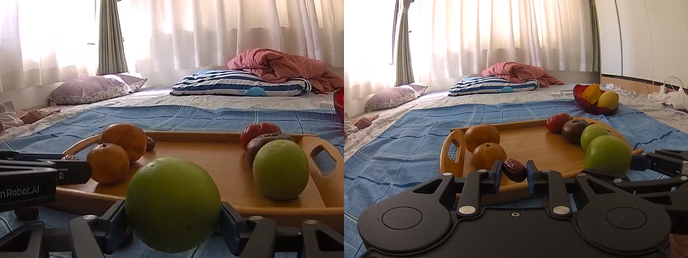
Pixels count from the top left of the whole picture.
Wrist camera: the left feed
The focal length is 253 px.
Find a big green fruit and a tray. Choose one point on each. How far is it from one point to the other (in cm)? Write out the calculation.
Big green fruit: pixel (173, 202), depth ≈ 11.0 cm
Tray: pixel (210, 152), depth ≈ 39.6 cm
Offset in the image plane ≈ 6.0 cm
Depth offset = 39.6 − 11.0 = 28.6 cm
Straight-line distance = √(offset in the image plane² + depth offset²) = √(6.0² + 28.6²) = 29.2 cm
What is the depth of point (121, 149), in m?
0.30
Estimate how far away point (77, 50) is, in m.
1.65
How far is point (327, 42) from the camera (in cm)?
138.0
